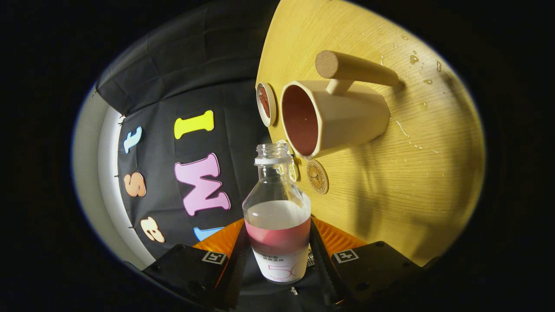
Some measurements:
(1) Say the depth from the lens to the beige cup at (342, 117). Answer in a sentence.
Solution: Looking through the camera, the beige cup at (342, 117) is about 10.6cm away.
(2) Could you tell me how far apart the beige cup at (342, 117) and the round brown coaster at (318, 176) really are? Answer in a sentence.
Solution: The straight-line distance between the beige cup at (342, 117) and the round brown coaster at (318, 176) is 25.3cm.
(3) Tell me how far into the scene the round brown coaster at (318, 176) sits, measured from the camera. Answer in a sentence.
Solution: The z-distance from the camera to the round brown coaster at (318, 176) is 34.1cm.
